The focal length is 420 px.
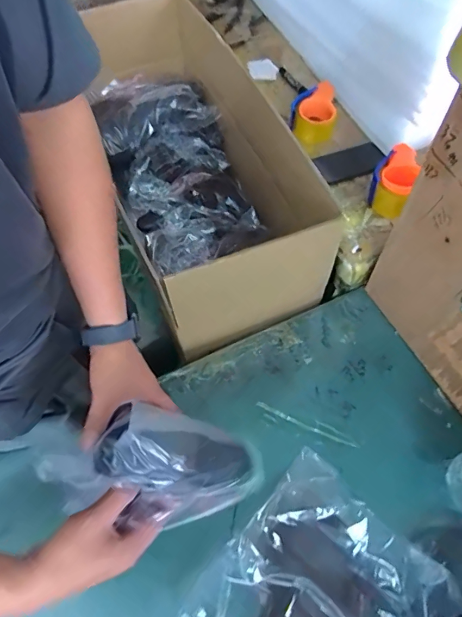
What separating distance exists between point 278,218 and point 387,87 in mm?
337

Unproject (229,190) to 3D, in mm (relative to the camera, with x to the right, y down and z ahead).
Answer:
(-3, -282, 1003)

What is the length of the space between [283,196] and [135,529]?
26.81 inches

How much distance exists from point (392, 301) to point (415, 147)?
1.092 feet

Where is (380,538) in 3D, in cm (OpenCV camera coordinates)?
(19.5, 30.0, 54.6)

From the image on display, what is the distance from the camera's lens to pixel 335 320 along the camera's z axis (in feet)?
2.548

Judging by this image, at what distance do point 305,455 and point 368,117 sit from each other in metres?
0.723

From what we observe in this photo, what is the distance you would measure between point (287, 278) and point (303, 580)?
0.469 metres

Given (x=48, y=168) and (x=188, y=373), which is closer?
(x=48, y=168)

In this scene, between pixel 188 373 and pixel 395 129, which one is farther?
pixel 395 129

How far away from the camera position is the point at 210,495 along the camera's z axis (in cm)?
46.7

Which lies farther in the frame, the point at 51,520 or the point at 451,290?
the point at 51,520

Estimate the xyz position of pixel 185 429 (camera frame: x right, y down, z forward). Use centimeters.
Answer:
(-4.4, 11.5, 39.9)

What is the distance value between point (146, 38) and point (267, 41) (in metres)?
0.310

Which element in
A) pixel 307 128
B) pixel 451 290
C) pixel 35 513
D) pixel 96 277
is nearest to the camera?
pixel 96 277

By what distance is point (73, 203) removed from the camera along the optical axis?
1.387 ft

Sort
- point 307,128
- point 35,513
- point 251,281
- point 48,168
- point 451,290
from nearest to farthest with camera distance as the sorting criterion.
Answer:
1. point 48,168
2. point 451,290
3. point 35,513
4. point 251,281
5. point 307,128

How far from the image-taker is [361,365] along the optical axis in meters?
0.740

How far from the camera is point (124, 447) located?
383mm

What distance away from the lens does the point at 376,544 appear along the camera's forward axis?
0.542m

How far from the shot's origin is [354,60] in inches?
35.22

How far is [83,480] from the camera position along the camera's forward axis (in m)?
0.474

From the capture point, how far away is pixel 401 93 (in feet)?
2.652
